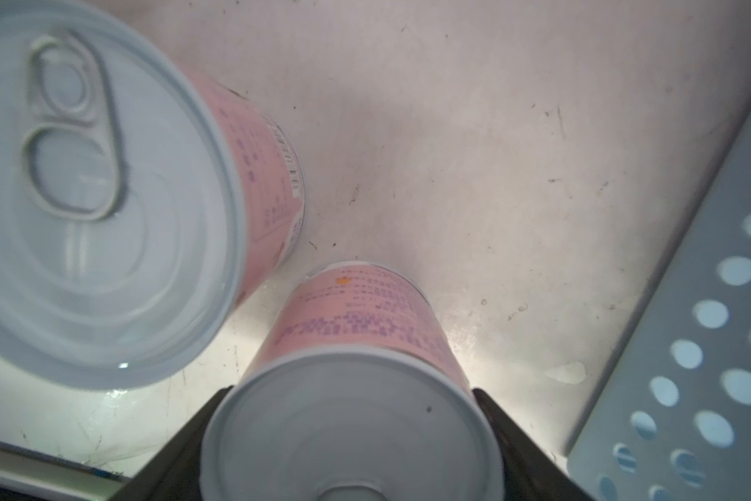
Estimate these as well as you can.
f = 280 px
Determine the vertical component, in the gripper camera image, of the pink-label can at column 356, row 303's offset from the gripper's pointing line. Use cm. Return JSON. Use signs: + is up. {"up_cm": 3.5}
Please report the left/right offset of the flat-lidded can at column 131, row 191 from the gripper. Use cm. Return JSON. Positive means right. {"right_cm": -4.5}
How far must you still advance to be level with the pink-label can at column 356, row 303 in cm? Return JSON. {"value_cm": 0.6}
